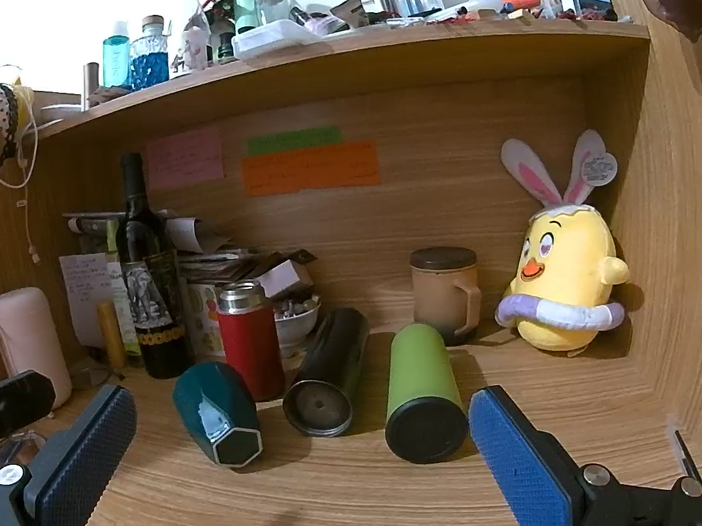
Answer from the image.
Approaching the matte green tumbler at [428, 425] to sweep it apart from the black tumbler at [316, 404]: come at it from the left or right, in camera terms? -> left
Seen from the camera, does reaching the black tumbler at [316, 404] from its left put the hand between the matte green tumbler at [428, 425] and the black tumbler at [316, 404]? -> no
